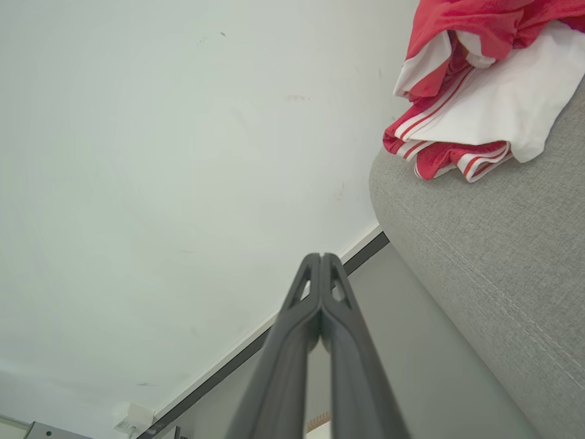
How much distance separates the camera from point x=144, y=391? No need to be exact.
0.94 meters
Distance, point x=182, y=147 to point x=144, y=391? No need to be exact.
0.79 meters
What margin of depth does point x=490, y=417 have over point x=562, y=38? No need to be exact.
0.17 meters
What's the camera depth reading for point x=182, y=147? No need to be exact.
0.64 meters
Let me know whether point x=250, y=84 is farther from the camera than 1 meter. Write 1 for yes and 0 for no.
0
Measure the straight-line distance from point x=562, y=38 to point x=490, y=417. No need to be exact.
0.47 meters
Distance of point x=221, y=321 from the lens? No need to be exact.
0.85 meters
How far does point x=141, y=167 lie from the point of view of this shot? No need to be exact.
0.65 meters
